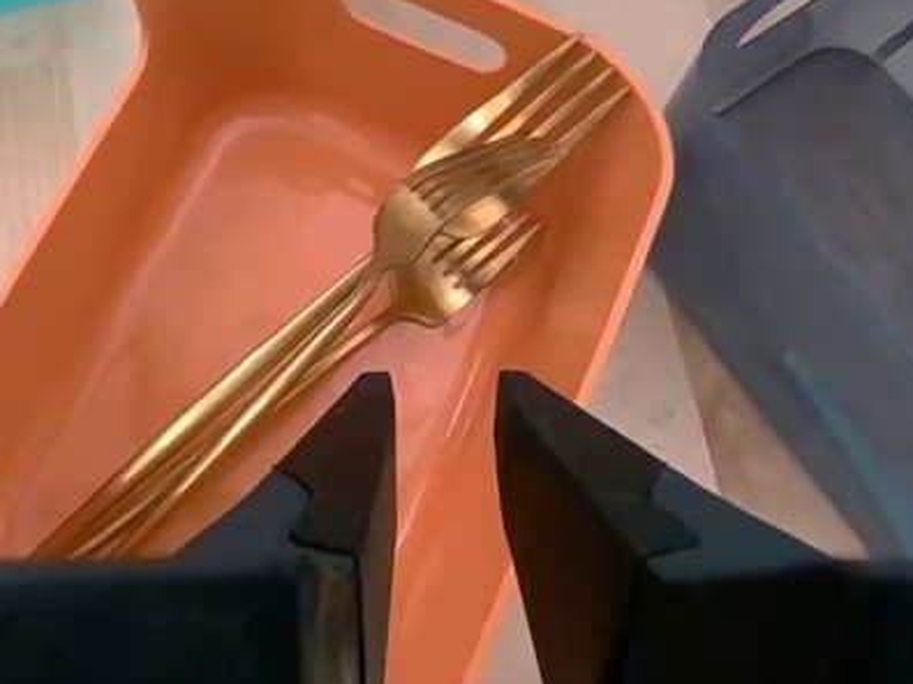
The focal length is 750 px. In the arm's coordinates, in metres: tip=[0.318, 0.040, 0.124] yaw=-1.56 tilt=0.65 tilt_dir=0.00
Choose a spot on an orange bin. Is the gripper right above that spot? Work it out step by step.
Orange bin: at (162, 114)
Where the gripper would land: (397, 475)
Gap right in the picture: about -0.072 m
Gap up in the picture: about 0.103 m
Picture right, in the arm's axes = (cos(yaw), sin(yaw)) = (cos(-1.56), sin(-1.56)) = (0.011, -1.000)
Picture up, in the arm's axes = (-sin(yaw), cos(yaw)) = (1.000, 0.011)
Move = gap right * picture right + gap up * picture up = -0.072 * (0.011, -1.000) + 0.103 * (1.000, 0.011) = (0.102, 0.073) m
New position = tip + move = (0.318, 0.040) + (0.102, 0.073) = (0.420, 0.113) m
Distance to move = sqrt(0.102^2 + 0.073^2) = 0.125 m
Lined up (within 0.02 m)? 0.125 >= 0.02, so no
